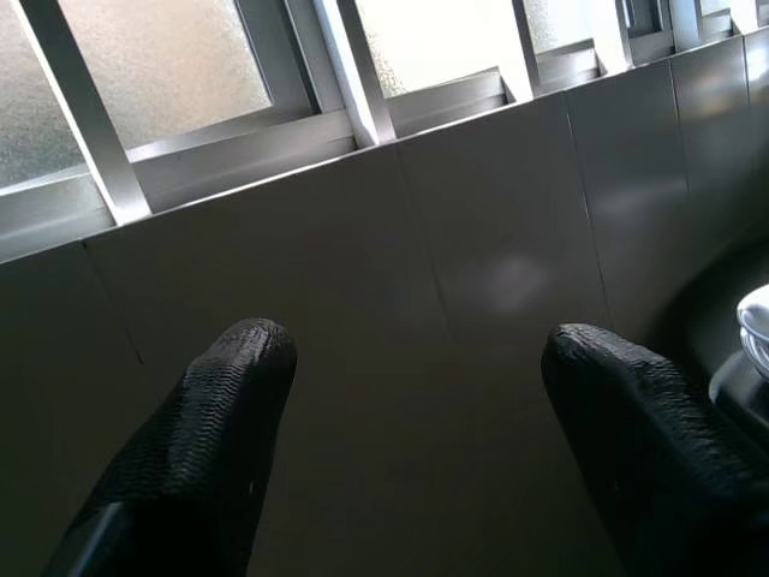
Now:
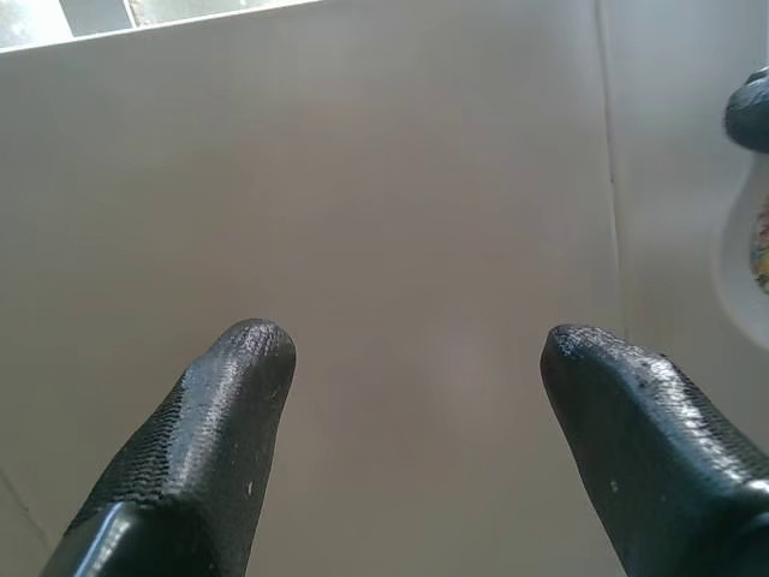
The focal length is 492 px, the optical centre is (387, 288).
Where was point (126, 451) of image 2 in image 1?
on the gripper
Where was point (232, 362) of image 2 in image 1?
on the gripper
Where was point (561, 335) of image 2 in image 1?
on the gripper
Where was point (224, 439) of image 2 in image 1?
on the gripper
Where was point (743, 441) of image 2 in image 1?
on the gripper
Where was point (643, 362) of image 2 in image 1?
on the gripper
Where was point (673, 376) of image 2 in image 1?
on the gripper
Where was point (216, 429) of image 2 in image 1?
on the gripper
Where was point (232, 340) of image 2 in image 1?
on the gripper
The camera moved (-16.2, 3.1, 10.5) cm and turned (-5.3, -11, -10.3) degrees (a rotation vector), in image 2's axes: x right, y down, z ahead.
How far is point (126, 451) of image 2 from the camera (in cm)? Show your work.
Same point in image 1: it moves with the camera, so can't triangulate
Estimated depth ≈ 6.1 cm
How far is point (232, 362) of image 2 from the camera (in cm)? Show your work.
Same point in image 1: it moves with the camera, so can't triangulate
Estimated depth ≈ 8.1 cm
